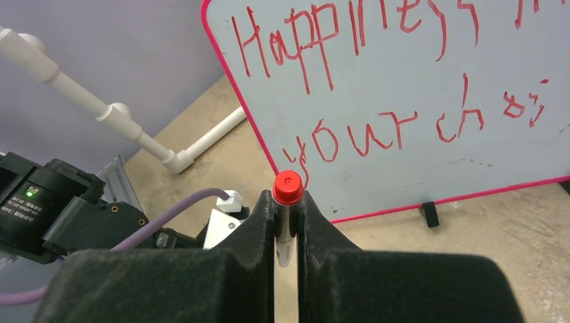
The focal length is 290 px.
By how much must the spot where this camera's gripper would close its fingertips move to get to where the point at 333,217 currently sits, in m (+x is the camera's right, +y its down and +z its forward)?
(0.059, 0.042, 0.237)

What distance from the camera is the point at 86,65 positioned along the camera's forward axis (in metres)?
0.60

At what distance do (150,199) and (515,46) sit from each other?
61.6cm

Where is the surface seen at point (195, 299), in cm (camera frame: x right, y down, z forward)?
(-1.0, 1.4, 3.1)

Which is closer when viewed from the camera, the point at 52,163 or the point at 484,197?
the point at 52,163

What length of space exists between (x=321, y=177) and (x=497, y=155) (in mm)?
188

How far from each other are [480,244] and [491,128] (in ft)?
0.43

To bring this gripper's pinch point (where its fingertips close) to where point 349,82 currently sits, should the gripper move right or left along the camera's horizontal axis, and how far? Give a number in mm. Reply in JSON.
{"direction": "right", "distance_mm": 60}

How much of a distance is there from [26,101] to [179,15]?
0.35m

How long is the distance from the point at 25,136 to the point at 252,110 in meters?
0.57

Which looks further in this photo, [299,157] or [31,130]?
[31,130]

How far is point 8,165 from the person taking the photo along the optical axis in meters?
0.25

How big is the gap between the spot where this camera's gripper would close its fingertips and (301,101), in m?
0.18

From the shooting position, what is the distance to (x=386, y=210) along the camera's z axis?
366mm

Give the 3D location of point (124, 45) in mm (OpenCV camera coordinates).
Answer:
(-357, -258, 622)

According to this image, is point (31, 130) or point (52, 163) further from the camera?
point (31, 130)

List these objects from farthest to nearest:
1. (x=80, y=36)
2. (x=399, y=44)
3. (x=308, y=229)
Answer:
(x=80, y=36)
(x=399, y=44)
(x=308, y=229)

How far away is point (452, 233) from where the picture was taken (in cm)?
34.3

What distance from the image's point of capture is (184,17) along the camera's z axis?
66.4cm

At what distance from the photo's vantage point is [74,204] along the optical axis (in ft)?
0.70

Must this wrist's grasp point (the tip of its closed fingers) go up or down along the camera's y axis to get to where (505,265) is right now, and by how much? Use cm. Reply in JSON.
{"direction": "down", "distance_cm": 7.9}

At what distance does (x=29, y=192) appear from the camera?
246 millimetres

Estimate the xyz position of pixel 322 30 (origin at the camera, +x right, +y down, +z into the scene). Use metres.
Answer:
(0.030, -0.124, 0.267)

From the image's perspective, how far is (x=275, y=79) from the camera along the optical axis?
299 millimetres

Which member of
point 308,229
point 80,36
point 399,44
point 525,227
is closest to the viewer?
point 308,229

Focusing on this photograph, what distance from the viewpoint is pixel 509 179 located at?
0.32m

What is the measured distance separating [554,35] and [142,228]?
36.8 cm
